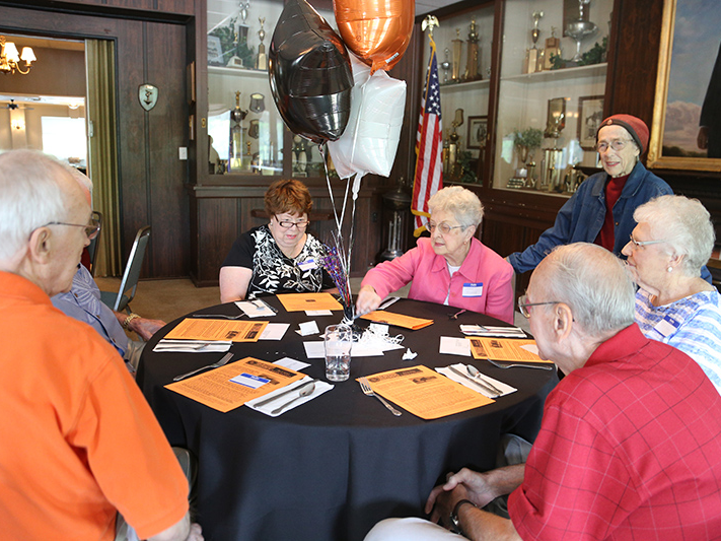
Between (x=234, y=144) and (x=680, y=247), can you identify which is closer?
(x=680, y=247)

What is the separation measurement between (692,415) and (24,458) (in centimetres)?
113

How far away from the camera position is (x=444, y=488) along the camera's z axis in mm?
1385

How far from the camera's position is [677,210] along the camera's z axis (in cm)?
171

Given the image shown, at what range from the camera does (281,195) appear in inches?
101

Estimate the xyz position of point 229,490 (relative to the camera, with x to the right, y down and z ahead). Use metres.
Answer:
(-0.32, 0.54, 1.39)

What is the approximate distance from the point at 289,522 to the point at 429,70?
4.65 meters

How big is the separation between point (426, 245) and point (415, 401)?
1253 mm

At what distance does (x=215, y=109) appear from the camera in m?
5.36

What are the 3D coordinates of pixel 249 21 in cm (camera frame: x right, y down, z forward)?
(-106, -239, 541)

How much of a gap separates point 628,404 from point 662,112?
317 centimetres

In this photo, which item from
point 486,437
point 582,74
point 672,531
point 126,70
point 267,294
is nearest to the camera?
point 672,531

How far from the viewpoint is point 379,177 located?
20.1ft

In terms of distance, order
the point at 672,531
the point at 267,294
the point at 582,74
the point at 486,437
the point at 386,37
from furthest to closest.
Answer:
the point at 582,74 > the point at 267,294 > the point at 386,37 > the point at 486,437 > the point at 672,531

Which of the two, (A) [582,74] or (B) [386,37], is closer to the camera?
(B) [386,37]

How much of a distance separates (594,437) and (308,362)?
0.95 metres

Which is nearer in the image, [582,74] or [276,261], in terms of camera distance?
[276,261]

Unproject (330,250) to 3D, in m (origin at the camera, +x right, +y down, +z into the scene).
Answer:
(-0.13, -0.09, 2.48)

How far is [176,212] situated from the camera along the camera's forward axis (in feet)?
18.6

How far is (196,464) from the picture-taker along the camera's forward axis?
4.98 ft

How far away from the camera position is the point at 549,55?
4.72m

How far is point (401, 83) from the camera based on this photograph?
206cm

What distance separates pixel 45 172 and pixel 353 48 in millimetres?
1319
